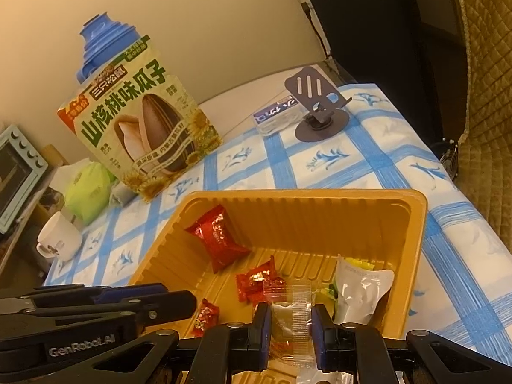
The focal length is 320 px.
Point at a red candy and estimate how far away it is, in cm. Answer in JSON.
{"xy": [209, 227], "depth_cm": 33.8}
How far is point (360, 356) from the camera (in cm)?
7.8
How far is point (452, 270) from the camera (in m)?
0.251
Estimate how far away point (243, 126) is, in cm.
59.4
